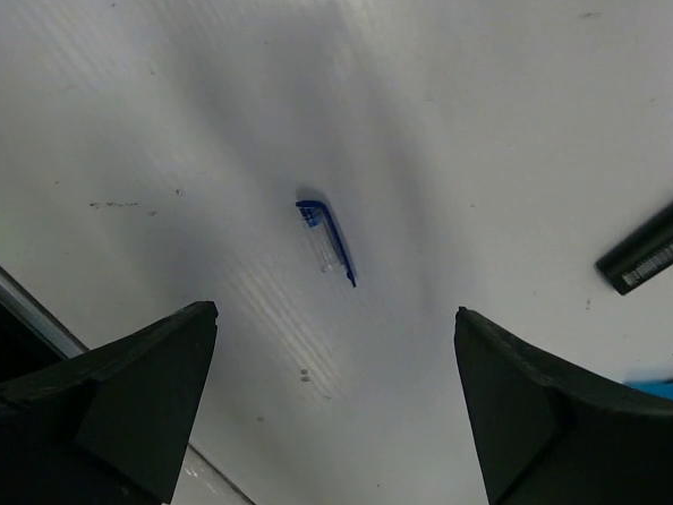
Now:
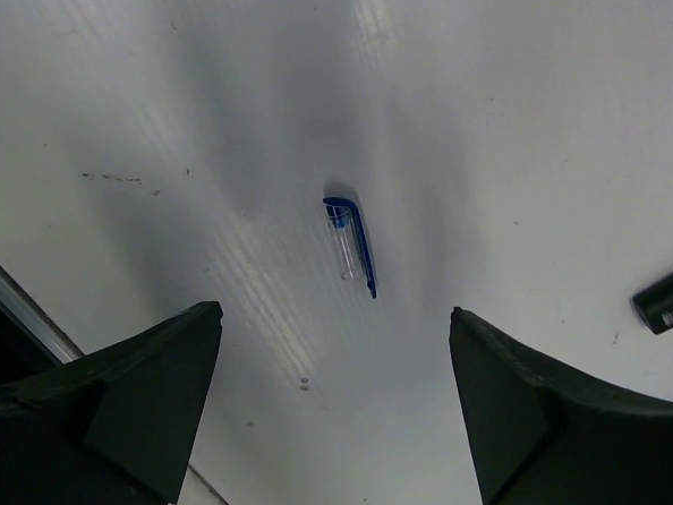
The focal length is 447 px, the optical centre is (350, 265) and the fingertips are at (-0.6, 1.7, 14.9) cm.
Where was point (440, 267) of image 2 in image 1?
[412, 253]
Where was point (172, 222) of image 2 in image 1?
[170, 237]
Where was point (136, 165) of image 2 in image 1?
[133, 192]
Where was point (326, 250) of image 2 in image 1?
[305, 248]
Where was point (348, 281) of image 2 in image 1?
[329, 274]
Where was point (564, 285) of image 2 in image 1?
[530, 259]
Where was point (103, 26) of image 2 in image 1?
[96, 80]
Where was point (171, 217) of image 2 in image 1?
[168, 233]
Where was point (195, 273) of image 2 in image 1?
[195, 281]
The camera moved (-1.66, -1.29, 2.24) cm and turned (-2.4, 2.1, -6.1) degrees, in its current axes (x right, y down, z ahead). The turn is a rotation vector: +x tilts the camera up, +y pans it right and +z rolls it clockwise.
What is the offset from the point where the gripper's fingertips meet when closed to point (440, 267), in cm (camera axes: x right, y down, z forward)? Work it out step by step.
Same point in image 1: (412, 253)
Lens distortion: small
With the camera's turn undone = (412, 253) rotated by (2.4, -2.1, 6.1) degrees = (397, 240)
Parallax in x = 397 - 440 = -43 px
Pixels from centre = 397 - 350 = 47 px
Depth = (focal length * move right - pixels from centre * move ahead) / parallax = (447 * (-1.66) - 47 * 2.24) / (-43) = (-742.02 - 105.28) / (-43) = -847.3 / (-43) = 19.7 cm
Right of the camera = (x - centre x) * depth / focal length = (440 - 350) * 19.7 / 447 = 4.0 cm
Down from the camera = (y - centre y) * depth / focal length = (267 - 265) * 19.7 / 447 = 0.1 cm
From the fingertips = (right, down, depth) - fingertips = (4.0, 0.1, 19.7) - (-0.6, 1.7, 14.9) = (4.6, -1.6, 4.8) cm
Is that point where the fingertips would close? no
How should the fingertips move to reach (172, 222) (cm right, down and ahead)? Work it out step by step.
Same point in image 1: (170, 237)
Lens distortion: small
With the camera's turn undone = (170, 237) rotated by (2.4, -2.1, 6.1) degrees = (155, 197)
Parallax in y = 197 - 222 = -25 px
Pixels from centre = 197 - 265 = -68 px
Depth = (focal length * move down - pixels from centre * move ahead) / parallax = (447 * (-1.29) - (-68) * 2.24) / (-25) = (-576.63 - (-152.32)) / (-25) = -424.31 / (-25) = 17.0 cm
Right of the camera = (x - centre x) * depth / focal length = (172 - 350) * 17.0 / 447 = -6.8 cm
Down from the camera = (y - centre y) * depth / focal length = (222 - 265) * 17.0 / 447 = -1.6 cm
From the fingertips = (right, down, depth) - fingertips = (-6.8, -1.6, 17.0) - (-0.6, 1.7, 14.9) = (-6.2, -3.3, 2.1) cm
Is that point where the fingertips would close? no
